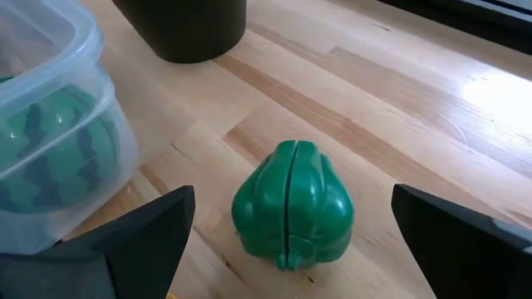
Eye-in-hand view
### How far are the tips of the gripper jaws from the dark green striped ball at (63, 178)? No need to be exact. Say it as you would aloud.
ten centimetres

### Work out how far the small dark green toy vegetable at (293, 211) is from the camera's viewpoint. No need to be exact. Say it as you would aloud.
nine centimetres

